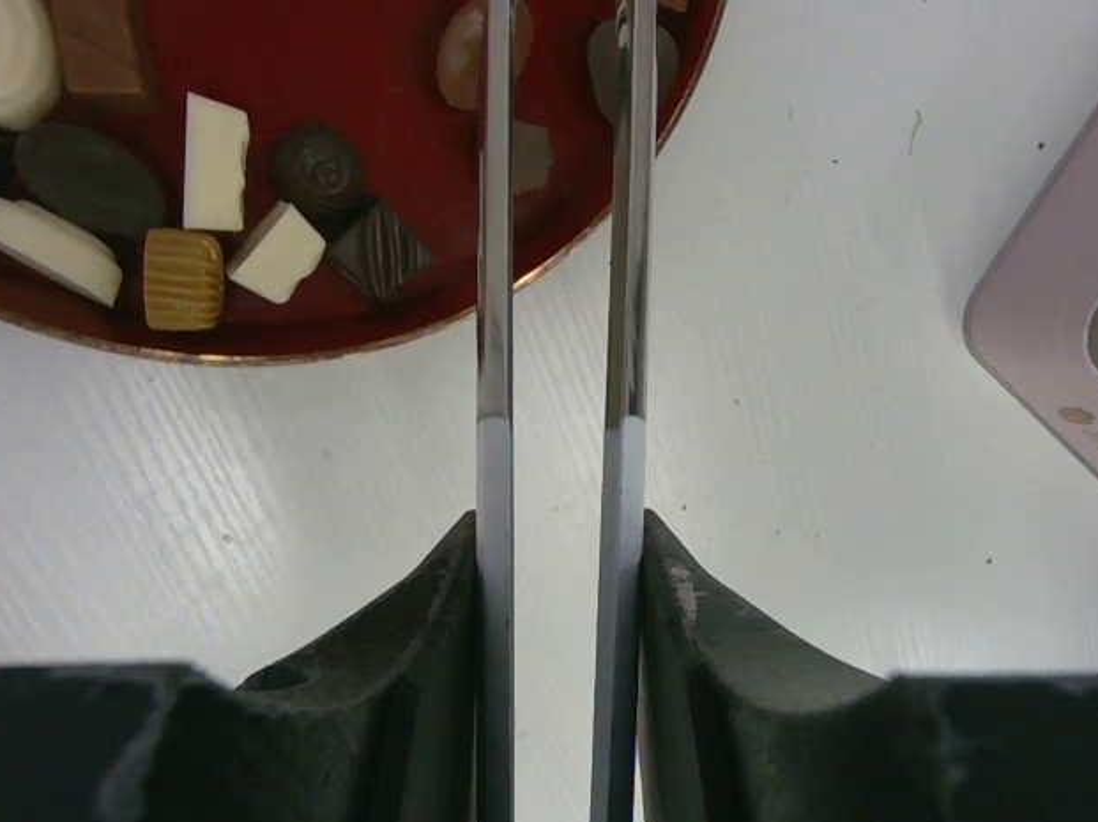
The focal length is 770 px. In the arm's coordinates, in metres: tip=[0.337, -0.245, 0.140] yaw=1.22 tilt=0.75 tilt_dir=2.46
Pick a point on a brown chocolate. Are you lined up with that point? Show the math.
Brown chocolate: at (103, 43)
Spot straight below the gripper: (456, 417)
Offset right in the picture ≈ -0.095 m
Offset up in the picture ≈ 0.110 m
Picture right, in the arm's axes = (cos(yaw), sin(yaw)) = (cos(1.22), sin(1.22)) = (0.344, 0.939)
Picture up, in the arm's axes = (-sin(yaw), cos(yaw)) = (-0.939, 0.344)
Move = offset right * picture right + offset up * picture up = -0.095 * (0.344, 0.939) + 0.110 * (-0.939, 0.344) = (-0.136, -0.051) m
New position = tip + move = (0.337, -0.245) + (-0.136, -0.051) = (0.201, -0.296) m
Distance to move = sqrt((-0.136)^2 + (-0.051)^2) = 0.145 m
Lined up (within 0.02 m)? 0.145 >= 0.02, so no
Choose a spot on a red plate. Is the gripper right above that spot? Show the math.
Red plate: at (301, 60)
Spot straight below the gripper: (456, 417)
Offset right in the picture ≈ -0.045 m
Offset up in the picture ≈ 0.114 m
Picture right, in the arm's axes = (cos(yaw), sin(yaw)) = (cos(1.22), sin(1.22)) = (0.344, 0.939)
Picture up, in the arm's axes = (-sin(yaw), cos(yaw)) = (-0.939, 0.344)
Move = offset right * picture right + offset up * picture up = -0.045 * (0.344, 0.939) + 0.114 * (-0.939, 0.344) = (-0.123, -0.003) m
New position = tip + move = (0.337, -0.245) + (-0.123, -0.003) = (0.214, -0.248) m
Distance to move = sqrt((-0.123)^2 + (-0.003)^2) = 0.123 m
Lined up (within 0.02 m)? 0.123 >= 0.02, so no
